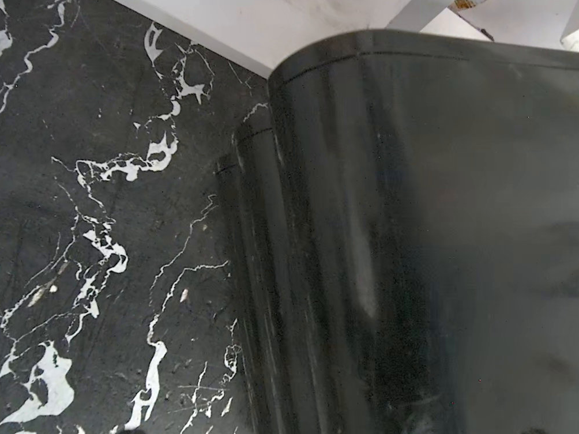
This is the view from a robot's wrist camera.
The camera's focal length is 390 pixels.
The distance from the camera to point (534, 120) comes out to 15.1 cm.
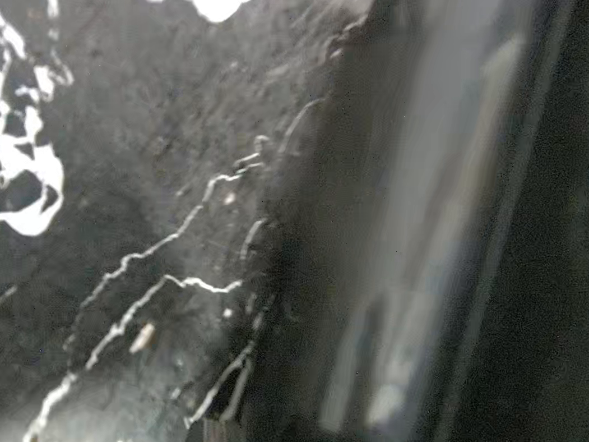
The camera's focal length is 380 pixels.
The distance from the camera to point (130, 428) comes out to 9.6 cm.
